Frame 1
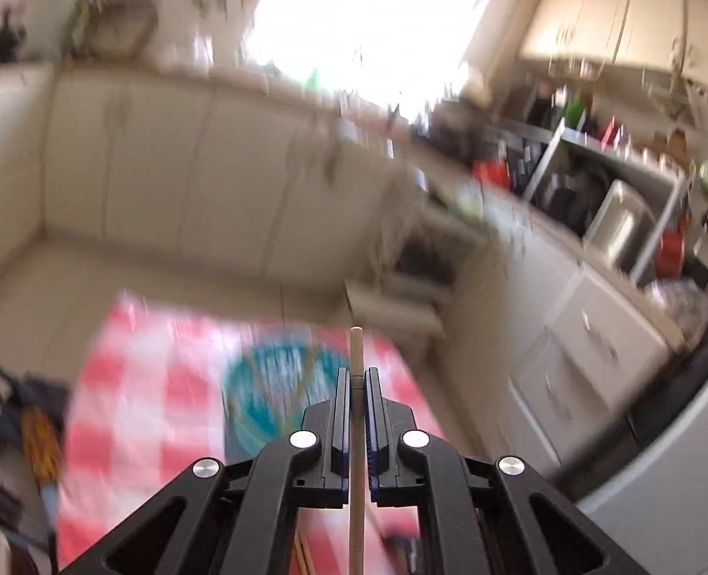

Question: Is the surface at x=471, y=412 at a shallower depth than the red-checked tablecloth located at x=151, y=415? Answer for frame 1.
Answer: No.

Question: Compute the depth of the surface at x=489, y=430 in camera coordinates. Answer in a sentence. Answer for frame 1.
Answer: The camera depth at the surface at x=489, y=430 is 37.4 inches.

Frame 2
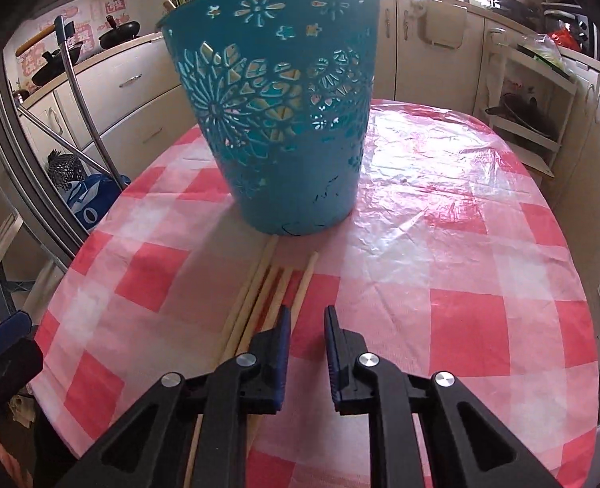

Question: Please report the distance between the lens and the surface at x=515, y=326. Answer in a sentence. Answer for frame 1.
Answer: The camera is separated from the surface at x=515, y=326 by 38.1 inches.

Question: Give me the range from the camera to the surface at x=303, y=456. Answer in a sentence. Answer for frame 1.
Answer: The camera's distance to the surface at x=303, y=456 comes out to 2.8 inches.

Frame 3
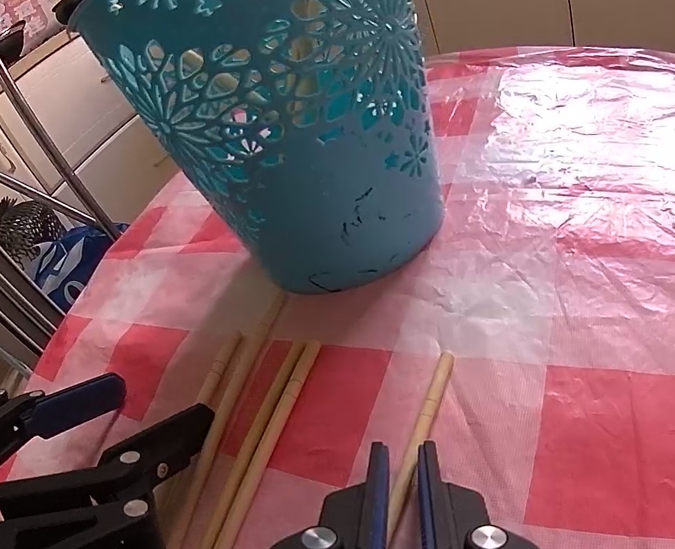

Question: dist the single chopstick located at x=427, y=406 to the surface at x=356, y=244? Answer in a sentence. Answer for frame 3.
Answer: Measured in 3D, the distance from the single chopstick located at x=427, y=406 to the surface at x=356, y=244 is 2.8 inches.

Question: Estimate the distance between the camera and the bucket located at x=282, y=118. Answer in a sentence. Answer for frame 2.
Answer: The photo places the bucket located at x=282, y=118 at a depth of 4.1 inches.

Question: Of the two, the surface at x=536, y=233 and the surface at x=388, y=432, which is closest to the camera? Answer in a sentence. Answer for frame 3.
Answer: In the comparison between the surface at x=536, y=233 and the surface at x=388, y=432, the closer to the camera is the surface at x=388, y=432.

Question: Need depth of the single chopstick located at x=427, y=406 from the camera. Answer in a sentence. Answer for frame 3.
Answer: Seen from the camera, the single chopstick located at x=427, y=406 lies at a depth of 5.3 inches.

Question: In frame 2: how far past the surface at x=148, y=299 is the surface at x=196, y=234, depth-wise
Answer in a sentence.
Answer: Along the optical axis, the surface at x=196, y=234 lies beyond the surface at x=148, y=299 by 1.5 inches.

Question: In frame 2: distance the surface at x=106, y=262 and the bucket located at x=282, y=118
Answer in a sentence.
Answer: The surface at x=106, y=262 and the bucket located at x=282, y=118 are 8.1 inches apart.

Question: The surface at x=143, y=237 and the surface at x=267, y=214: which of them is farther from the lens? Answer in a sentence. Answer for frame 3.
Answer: In terms of distance to the camera, between the surface at x=143, y=237 and the surface at x=267, y=214 the larger belongs to the surface at x=143, y=237.

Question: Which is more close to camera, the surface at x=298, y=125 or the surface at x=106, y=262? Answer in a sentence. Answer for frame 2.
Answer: Between the surface at x=106, y=262 and the surface at x=298, y=125, the nearer to the camera turns out to be the surface at x=298, y=125.

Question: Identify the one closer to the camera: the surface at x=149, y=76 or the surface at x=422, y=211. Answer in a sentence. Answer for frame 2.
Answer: Of the surface at x=149, y=76 and the surface at x=422, y=211, the camera is closer to the surface at x=422, y=211.

